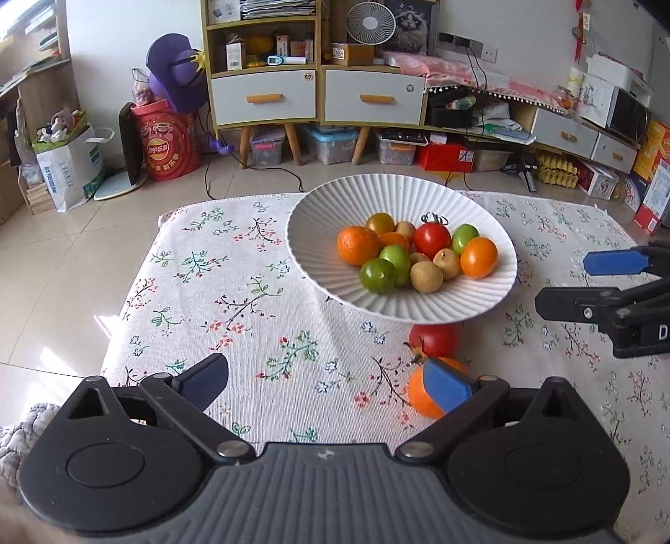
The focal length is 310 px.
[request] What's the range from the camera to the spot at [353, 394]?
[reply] approximately 20 centimeters
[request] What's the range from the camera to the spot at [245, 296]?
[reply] approximately 26 centimeters
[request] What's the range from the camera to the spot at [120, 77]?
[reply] approximately 92 centimeters
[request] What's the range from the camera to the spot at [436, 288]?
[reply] approximately 23 centimeters
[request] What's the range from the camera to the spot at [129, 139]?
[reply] approximately 91 centimeters
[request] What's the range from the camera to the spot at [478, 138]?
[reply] approximately 104 centimeters
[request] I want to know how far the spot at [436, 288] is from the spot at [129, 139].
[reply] approximately 120 centimeters
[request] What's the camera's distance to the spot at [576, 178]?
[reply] approximately 116 centimeters
